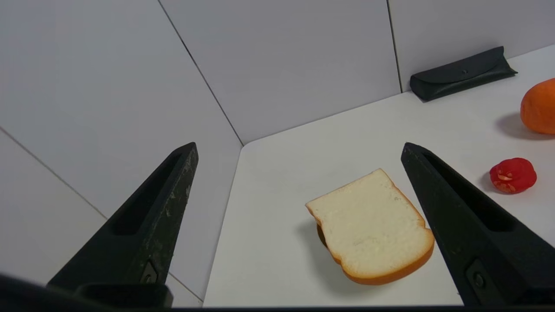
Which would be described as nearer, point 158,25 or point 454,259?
point 454,259

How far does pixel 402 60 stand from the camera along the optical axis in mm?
575

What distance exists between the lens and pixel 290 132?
66.3 cm

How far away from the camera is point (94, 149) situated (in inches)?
12.30

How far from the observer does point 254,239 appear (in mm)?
462

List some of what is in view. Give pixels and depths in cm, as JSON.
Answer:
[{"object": "toast", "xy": [370, 225], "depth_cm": 30.5}]

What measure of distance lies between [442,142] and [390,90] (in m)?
0.199

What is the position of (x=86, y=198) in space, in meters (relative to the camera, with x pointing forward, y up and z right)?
(0.292, -0.047, -0.198)

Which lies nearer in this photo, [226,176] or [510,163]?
[510,163]

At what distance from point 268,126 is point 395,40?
32.9 cm

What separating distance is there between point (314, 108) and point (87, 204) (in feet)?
1.590

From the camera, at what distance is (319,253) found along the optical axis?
395mm

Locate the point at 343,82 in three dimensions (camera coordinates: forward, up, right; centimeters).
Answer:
(60.7, 15.5, 15.0)

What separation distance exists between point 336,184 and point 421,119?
206 millimetres

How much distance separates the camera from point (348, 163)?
0.507 metres

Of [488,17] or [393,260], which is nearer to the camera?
[393,260]

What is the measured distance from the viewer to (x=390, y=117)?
55.8 cm

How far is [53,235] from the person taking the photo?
25.5 centimetres
